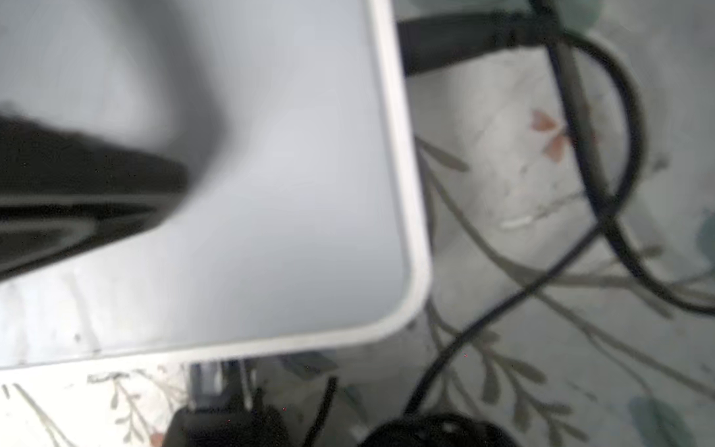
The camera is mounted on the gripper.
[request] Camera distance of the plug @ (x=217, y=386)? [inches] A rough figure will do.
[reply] 3 inches
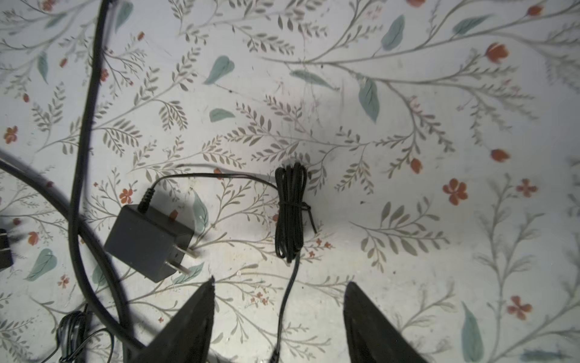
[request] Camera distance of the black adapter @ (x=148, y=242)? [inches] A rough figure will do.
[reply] 6 inches
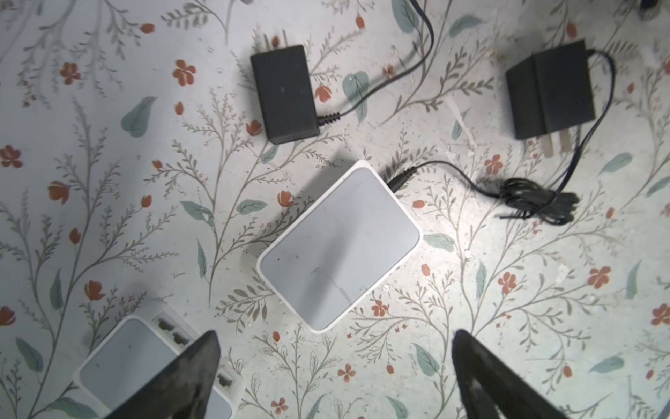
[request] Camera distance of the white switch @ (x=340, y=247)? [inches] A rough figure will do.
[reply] 6 inches
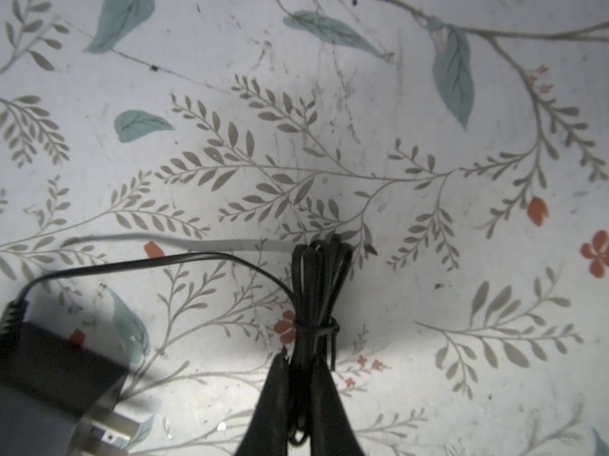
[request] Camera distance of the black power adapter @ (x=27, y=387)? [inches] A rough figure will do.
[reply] 3 inches
